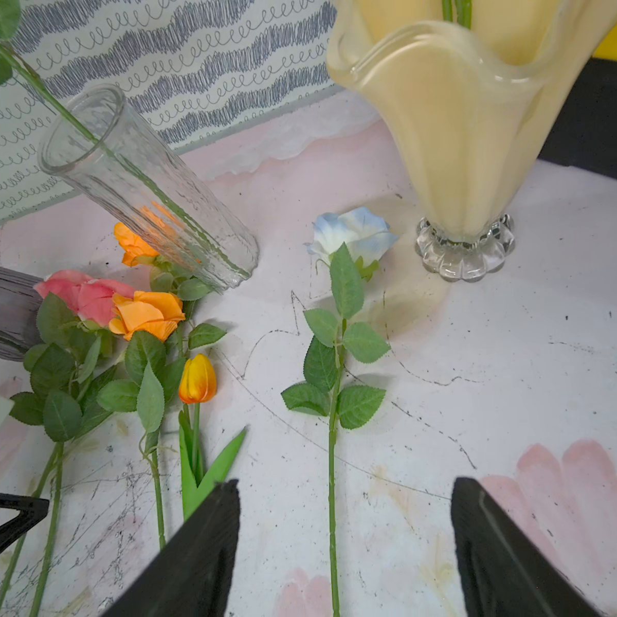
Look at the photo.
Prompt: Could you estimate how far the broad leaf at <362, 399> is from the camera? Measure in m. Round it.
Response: It's roughly 0.30 m from the lens.

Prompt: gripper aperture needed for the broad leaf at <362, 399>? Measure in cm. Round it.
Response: That'd be about 4 cm.

